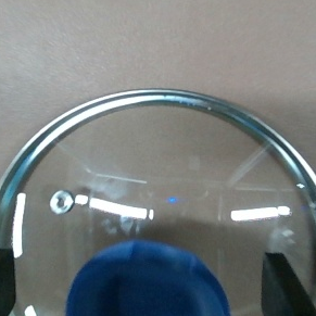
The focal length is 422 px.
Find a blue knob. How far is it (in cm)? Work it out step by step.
Pixel: (148, 307)
Opposite edges: (66, 306), (228, 306)
Size in the image = 228 − 66 = 162 px
Real size ≈ 6.4 cm
Distance = focal length × real size ÷ size in the image = 422 × 6.4 ÷ 162 = 16.7 cm
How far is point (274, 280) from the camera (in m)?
0.134
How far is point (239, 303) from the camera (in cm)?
20.1
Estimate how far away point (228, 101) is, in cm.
20.2
